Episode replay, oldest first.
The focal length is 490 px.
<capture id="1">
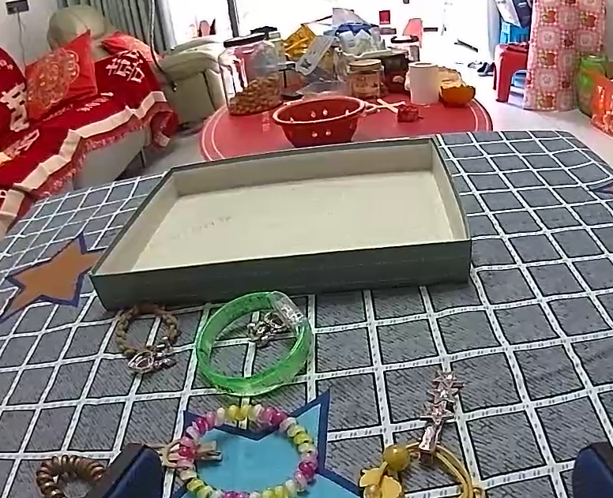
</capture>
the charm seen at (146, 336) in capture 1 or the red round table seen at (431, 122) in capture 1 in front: the charm
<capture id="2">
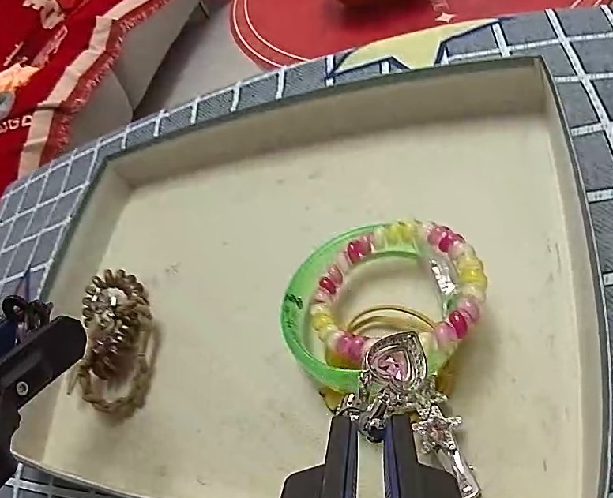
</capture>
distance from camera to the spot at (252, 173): 291 millimetres
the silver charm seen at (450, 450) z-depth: 150 millimetres
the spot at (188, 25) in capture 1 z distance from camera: 4036 millimetres
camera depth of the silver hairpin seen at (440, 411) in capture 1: 233 millimetres
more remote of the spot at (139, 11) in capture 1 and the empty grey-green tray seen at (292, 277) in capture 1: the spot at (139, 11) in capture 1
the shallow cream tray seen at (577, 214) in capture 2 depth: 163 millimetres
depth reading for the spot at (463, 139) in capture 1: 571 millimetres
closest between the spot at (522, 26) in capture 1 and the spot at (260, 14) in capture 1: the spot at (522, 26) in capture 1
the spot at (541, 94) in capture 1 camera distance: 2349 millimetres
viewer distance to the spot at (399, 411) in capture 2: 127 millimetres
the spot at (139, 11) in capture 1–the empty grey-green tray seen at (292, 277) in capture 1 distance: 3450 millimetres
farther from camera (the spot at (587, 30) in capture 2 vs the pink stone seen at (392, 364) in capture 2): the spot at (587, 30) in capture 2
